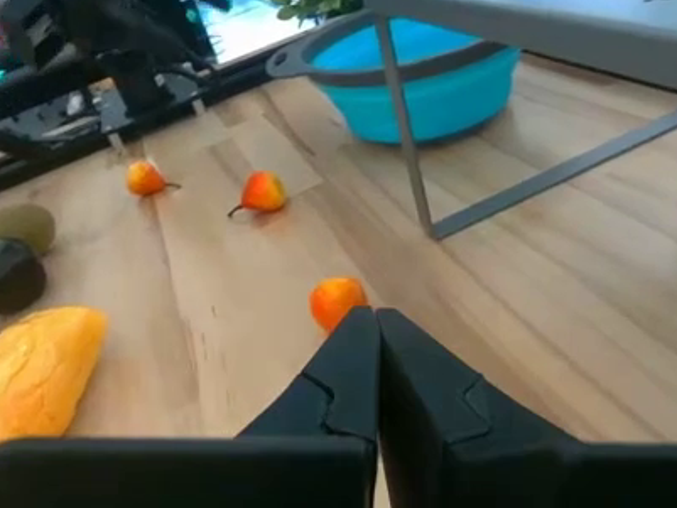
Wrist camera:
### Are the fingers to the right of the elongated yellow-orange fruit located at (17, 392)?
yes

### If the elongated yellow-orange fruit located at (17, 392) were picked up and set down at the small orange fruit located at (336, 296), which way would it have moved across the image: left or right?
right

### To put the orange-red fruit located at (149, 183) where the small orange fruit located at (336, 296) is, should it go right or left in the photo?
right

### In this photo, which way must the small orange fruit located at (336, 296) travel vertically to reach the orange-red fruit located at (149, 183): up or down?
up

